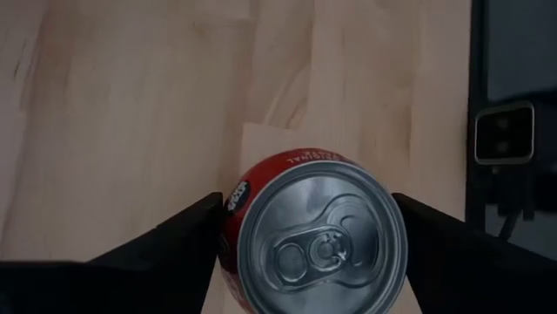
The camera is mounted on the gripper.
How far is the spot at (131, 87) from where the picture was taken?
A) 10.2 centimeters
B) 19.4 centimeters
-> B)
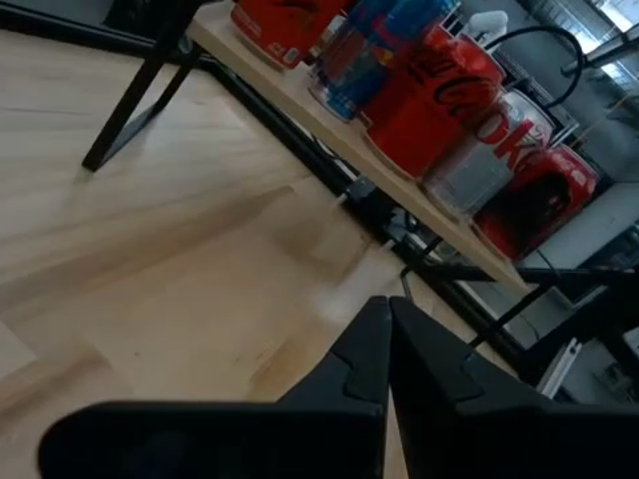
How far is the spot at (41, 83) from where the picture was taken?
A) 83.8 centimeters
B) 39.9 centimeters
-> B)
